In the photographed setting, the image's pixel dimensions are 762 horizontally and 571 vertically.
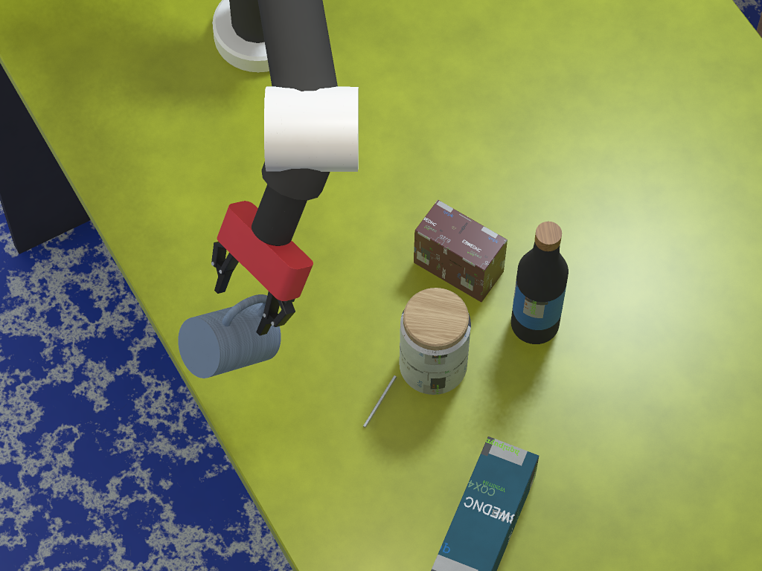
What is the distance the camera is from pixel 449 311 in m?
2.508

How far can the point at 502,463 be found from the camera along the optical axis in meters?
2.495

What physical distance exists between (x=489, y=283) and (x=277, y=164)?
1.454 feet

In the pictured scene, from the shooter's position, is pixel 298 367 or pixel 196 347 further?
pixel 298 367

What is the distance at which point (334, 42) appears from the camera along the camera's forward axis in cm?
284.0

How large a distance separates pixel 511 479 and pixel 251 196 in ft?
1.717

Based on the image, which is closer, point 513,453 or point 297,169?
point 297,169

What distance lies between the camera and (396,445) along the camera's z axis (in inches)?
101.47

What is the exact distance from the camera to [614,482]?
8.389ft

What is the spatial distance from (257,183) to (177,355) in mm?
259

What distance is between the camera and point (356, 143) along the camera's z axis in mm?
2281

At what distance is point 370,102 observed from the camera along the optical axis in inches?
110.15

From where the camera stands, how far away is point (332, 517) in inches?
99.82

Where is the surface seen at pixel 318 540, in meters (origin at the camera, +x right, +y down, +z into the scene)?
(-0.074, 0.299, 2.522)

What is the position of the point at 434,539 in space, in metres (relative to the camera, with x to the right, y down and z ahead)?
(0.062, 0.298, 2.523)

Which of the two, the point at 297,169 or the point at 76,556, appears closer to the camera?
the point at 297,169

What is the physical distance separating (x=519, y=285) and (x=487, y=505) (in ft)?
0.872
